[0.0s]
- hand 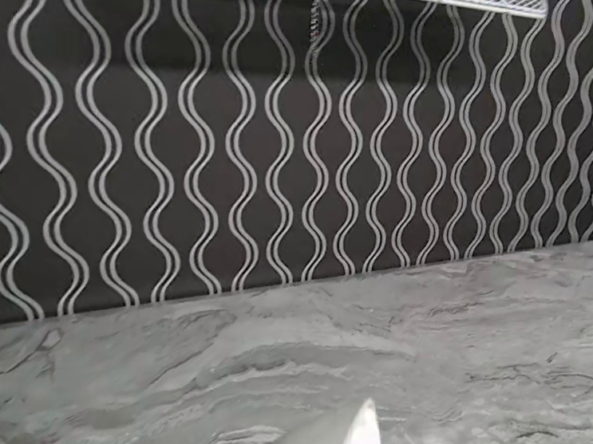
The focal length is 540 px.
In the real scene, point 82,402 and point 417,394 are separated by 27.0 cm, point to point.
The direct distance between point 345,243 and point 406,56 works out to 22.4 cm.
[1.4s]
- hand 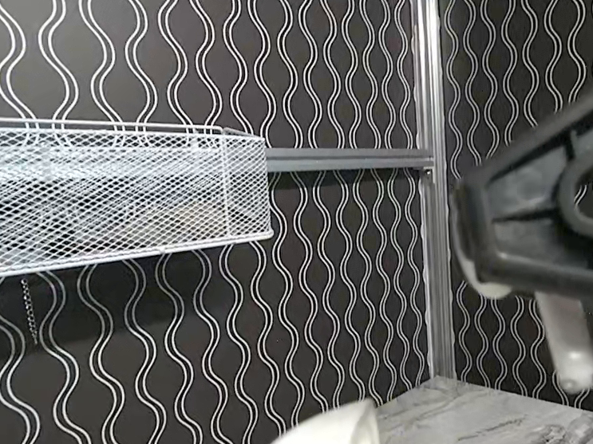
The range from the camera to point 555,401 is 83.8 cm.
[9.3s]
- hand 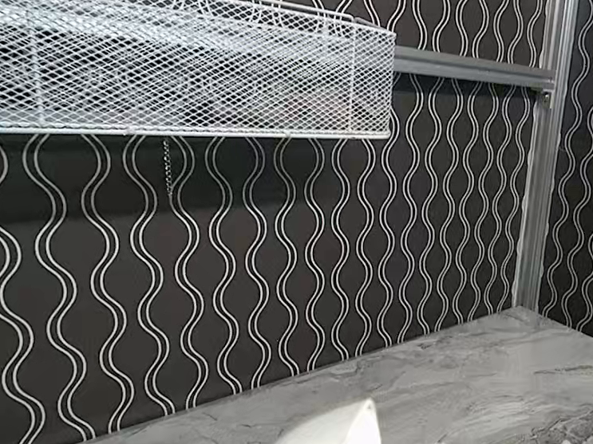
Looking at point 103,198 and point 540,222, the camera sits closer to point 103,198.
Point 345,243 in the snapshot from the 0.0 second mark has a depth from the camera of 69.6 cm.
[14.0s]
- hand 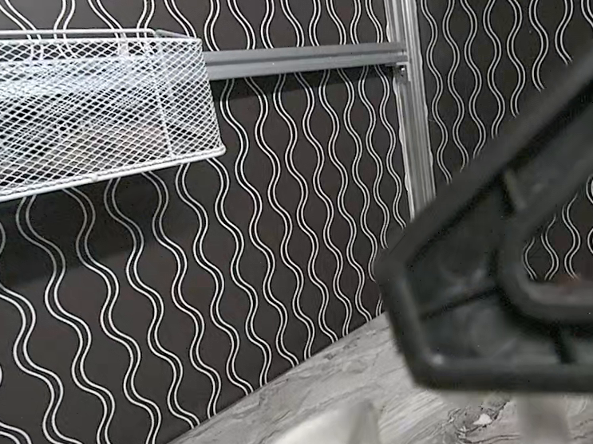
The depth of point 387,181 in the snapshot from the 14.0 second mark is 96.3 cm.
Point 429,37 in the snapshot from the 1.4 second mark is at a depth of 98.5 cm.
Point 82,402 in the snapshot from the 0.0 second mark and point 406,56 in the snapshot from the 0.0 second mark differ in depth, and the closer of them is point 82,402 in the snapshot from the 0.0 second mark.
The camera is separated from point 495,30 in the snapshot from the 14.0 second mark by 80.8 cm.
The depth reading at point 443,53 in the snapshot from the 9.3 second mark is 80.6 cm.
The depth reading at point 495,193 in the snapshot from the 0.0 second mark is 74.0 cm.
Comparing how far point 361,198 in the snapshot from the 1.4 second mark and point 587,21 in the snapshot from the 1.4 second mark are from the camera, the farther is point 361,198 in the snapshot from the 1.4 second mark.
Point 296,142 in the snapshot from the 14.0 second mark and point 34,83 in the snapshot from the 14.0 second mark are 39.0 cm apart.
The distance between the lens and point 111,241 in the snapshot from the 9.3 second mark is 64.6 cm.
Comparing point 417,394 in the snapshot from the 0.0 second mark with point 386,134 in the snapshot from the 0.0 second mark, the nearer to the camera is point 417,394 in the snapshot from the 0.0 second mark.
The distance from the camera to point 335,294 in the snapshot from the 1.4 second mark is 89.0 cm.
